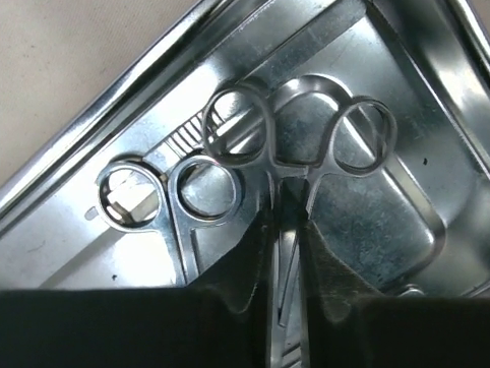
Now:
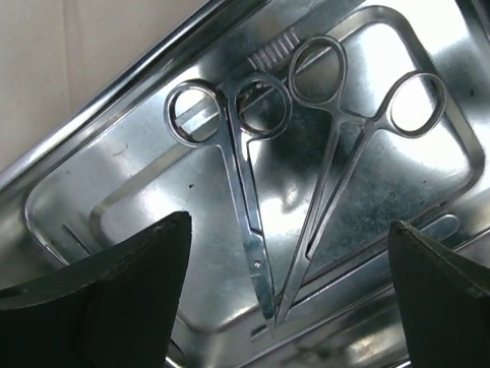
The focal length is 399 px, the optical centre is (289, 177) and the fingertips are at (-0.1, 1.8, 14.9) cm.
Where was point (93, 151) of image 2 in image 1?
[4, 249]
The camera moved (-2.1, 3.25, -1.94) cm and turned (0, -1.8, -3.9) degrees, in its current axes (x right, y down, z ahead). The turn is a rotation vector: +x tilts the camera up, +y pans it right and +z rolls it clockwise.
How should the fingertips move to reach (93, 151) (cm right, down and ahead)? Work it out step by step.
In image 1: (4, 249)
Lens distortion: small
Without the rotation = (4, 249) rotated by (0, 1.8, 3.9) degrees = (18, 229)
Parallax in y = 229 − 151 = 78 px
Pixels from centre = 229 − 177 = 52 px
Depth = (focal length × move down − pixels from centre × move ahead) ÷ parallax = (399 × 3.25 − 52 × (-1.94)) ÷ 78 = (1296.75 − (-100.88)) ÷ 78 = 1397.63 ÷ 78 = 17.9 cm
Right of the camera = (x − centre x) × depth ÷ focal length = (93 − 289) × 17.9 ÷ 399 = -8.8 cm
Down from the camera = (y − centre y) × depth ÷ focal length = (151 − 177) × 17.9 ÷ 399 = -1.2 cm
From the fingertips = (right, down, depth) − fingertips = (-8.8, -1.2, 17.9) − (-0.1, 1.8, 14.9) = (-8.7, -3.0, 3.0) cm
Between the fingers? no
